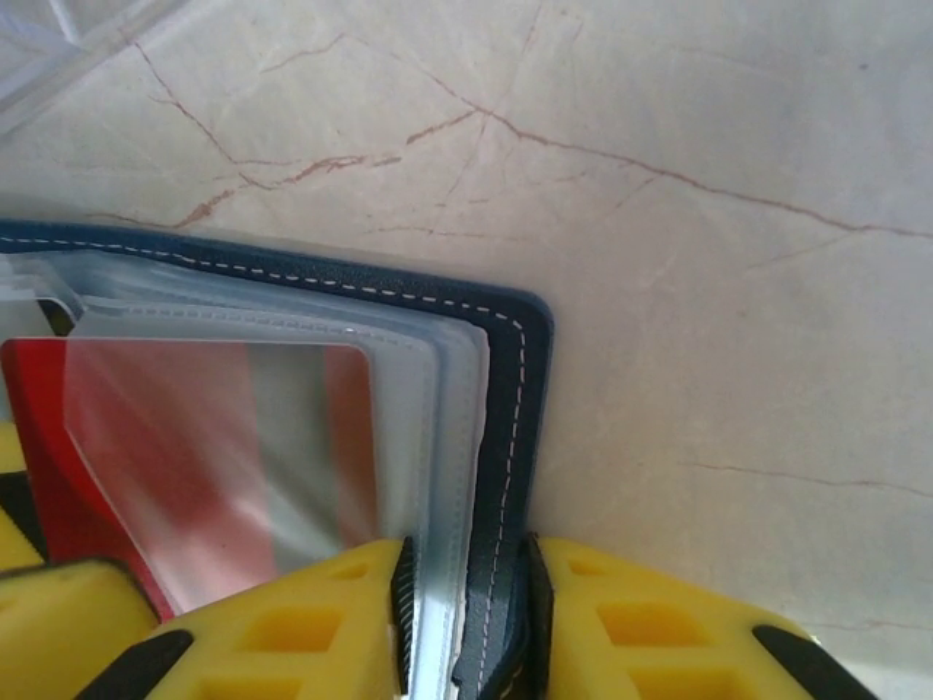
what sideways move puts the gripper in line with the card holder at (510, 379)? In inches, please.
0.2 inches to the right
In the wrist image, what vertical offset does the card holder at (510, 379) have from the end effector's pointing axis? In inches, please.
1.3 inches up
